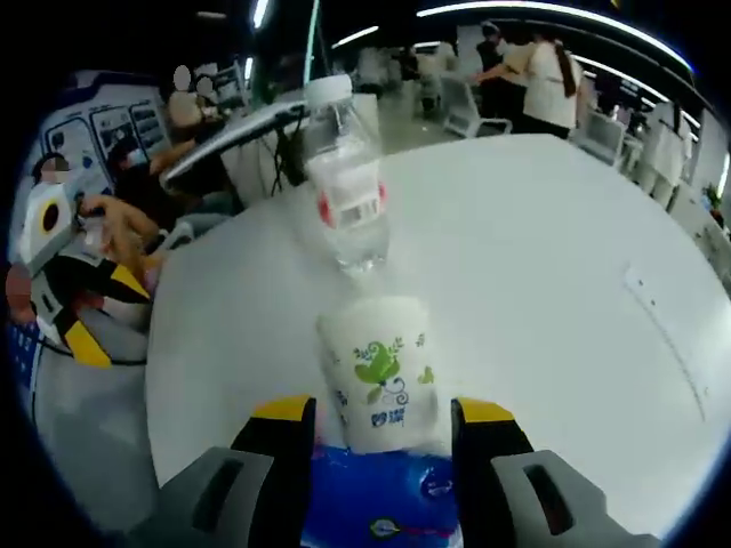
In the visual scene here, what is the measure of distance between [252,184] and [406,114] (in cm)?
301.7

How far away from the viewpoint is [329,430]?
0.474ft

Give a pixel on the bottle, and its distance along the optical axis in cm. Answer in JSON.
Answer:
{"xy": [347, 188], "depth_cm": 15.6}

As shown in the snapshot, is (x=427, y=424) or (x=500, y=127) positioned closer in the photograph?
(x=427, y=424)

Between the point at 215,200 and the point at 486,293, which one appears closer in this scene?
the point at 486,293

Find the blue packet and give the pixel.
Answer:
(383, 509)

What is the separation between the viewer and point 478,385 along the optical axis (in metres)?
0.154

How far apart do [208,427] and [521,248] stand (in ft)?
1.180

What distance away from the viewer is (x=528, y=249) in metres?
0.232

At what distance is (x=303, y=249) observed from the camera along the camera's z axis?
270 mm

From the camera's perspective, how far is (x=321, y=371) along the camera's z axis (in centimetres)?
17.5

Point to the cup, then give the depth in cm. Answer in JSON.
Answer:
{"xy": [380, 372], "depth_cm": 11.1}

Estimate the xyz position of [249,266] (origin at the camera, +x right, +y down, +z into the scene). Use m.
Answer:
(-0.154, -0.022, 0.266)

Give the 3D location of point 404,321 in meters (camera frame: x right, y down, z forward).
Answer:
(0.015, 0.020, 0.127)

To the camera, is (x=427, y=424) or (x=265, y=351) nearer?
(x=427, y=424)

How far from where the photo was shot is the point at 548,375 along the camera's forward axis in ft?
0.478

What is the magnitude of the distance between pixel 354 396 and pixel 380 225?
0.445 ft

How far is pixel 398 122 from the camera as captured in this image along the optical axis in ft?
9.812

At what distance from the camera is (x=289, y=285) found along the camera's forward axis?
0.774ft

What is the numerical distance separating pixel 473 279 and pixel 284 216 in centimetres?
26.9
